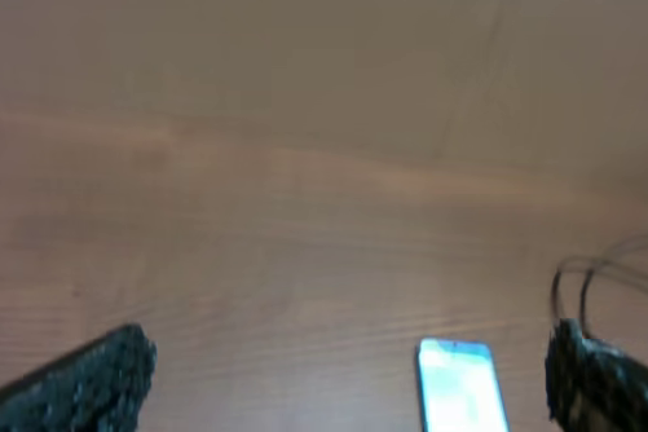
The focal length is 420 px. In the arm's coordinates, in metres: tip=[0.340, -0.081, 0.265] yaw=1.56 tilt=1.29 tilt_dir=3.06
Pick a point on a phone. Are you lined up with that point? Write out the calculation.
Phone: pixel (462, 404)
Where the gripper would land, going straight down: below the image
Error right in the image ≈ 0.171 m
Error up in the image ≈ 0.105 m
Image right, in the arm's axes = (cos(yaw), sin(yaw)) = (cos(1.56), sin(1.56)) = (0.011, 1.000)
Image up, in the arm's axes = (-sin(yaw), cos(yaw)) = (-1.000, 0.011)
Move = error right × image right + error up × image up = 0.171 × (0.011, 1.000) + 0.105 × (-1.000, 0.011) = (-0.103, 0.172) m
Target = tip + move = (0.340, -0.081) + (-0.103, 0.172) = (0.237, 0.091) m
Distance to move = √((-0.103)² + 0.172²) = 0.200 m
Lined up (within 0.02 m)? 0.200 ≥ 0.02, so no
